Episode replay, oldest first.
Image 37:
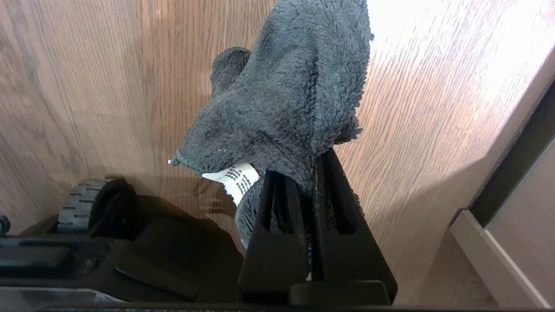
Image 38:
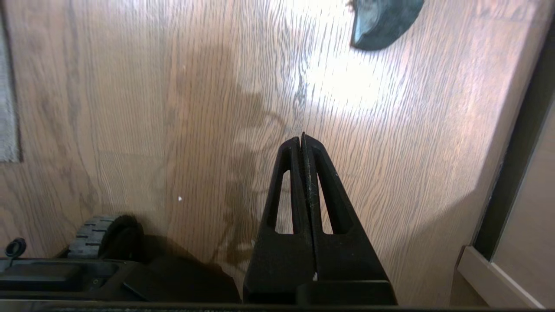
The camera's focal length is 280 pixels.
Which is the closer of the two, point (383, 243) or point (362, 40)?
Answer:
point (362, 40)
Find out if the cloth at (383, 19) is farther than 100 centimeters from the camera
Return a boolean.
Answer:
false
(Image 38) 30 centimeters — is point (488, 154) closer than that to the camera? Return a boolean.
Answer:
false
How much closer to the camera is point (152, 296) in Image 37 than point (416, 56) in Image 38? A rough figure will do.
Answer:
11 centimeters
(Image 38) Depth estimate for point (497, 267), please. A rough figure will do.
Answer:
50 centimeters
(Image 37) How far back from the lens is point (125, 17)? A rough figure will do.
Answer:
40 centimeters
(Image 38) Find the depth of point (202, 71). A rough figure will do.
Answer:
49 centimeters
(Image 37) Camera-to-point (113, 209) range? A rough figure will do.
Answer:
49 centimeters
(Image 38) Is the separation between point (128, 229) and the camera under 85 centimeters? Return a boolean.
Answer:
true
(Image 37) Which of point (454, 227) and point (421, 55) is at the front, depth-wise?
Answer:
point (421, 55)
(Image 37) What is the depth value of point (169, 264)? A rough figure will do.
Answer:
42 centimeters
